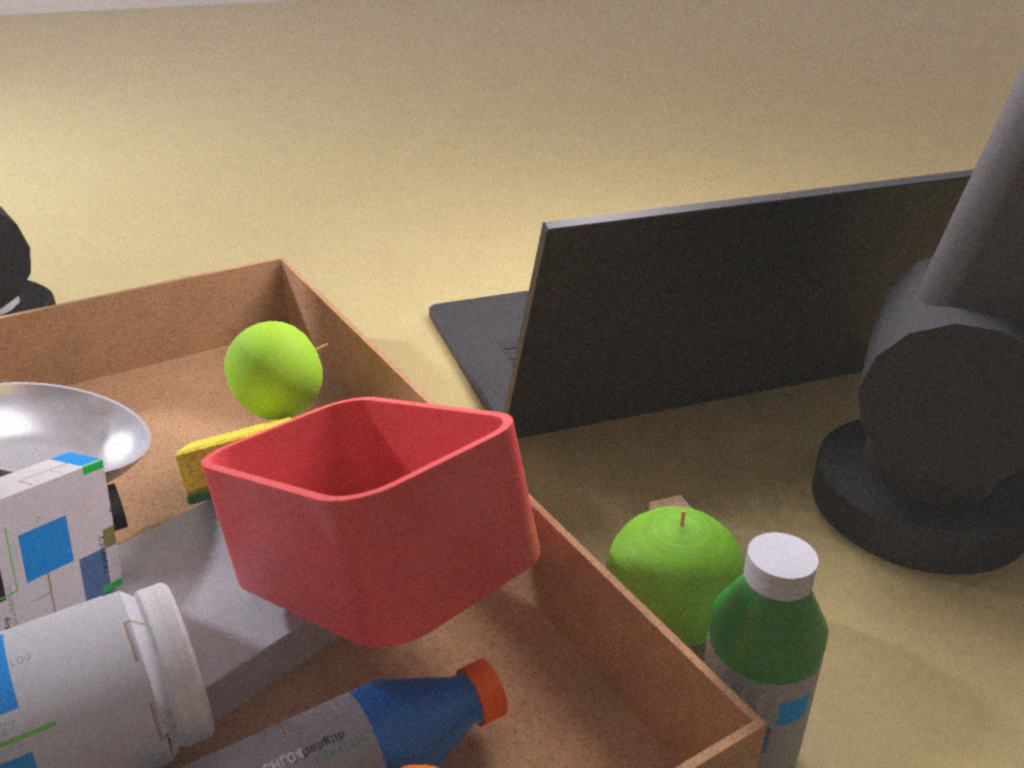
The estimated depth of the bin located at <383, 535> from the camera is 38.9 centimeters.
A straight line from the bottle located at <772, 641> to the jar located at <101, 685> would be 28.3 centimeters long.
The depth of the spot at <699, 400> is 74.9 centimeters.
